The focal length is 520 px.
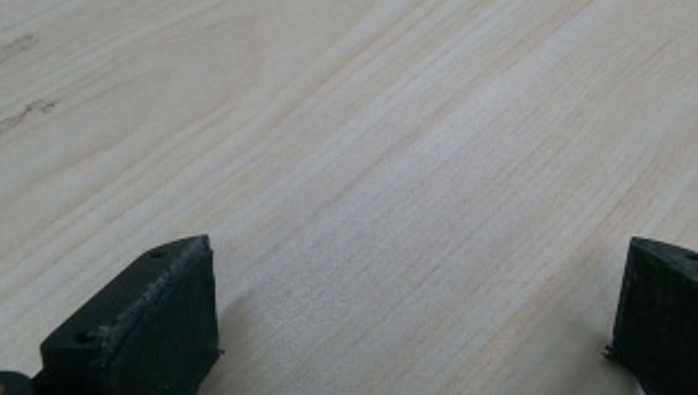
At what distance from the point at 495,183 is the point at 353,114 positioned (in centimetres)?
4.0

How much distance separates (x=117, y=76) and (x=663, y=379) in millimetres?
144

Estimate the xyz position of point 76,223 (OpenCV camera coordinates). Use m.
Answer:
(-0.062, 0.006, 0.119)

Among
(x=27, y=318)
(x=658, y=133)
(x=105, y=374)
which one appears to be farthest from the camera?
(x=658, y=133)

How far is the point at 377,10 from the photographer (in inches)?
6.09

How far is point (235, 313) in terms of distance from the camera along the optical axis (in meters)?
0.107

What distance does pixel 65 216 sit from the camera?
120 millimetres

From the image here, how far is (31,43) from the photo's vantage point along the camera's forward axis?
0.152 m

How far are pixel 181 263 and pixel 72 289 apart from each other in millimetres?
46

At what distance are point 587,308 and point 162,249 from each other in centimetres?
8.4

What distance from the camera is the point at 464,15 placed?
0.500 ft

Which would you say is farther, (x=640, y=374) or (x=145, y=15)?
(x=145, y=15)

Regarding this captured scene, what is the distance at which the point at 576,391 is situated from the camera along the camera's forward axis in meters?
0.096

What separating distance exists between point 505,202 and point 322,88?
0.184ft

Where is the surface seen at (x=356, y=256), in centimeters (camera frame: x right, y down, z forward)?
(0.2, 1.3, 11.3)

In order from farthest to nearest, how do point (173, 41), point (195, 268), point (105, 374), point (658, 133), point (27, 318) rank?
point (173, 41)
point (658, 133)
point (27, 318)
point (195, 268)
point (105, 374)

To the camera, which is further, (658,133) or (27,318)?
(658,133)

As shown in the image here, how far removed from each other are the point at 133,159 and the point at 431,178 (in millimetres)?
73

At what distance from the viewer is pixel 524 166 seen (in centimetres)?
12.4

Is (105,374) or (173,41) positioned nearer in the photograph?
(105,374)

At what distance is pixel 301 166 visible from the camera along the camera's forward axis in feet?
0.412

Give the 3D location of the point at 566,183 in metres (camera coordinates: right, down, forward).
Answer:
(0.052, -0.003, 0.121)

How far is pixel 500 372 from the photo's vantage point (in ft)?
0.322
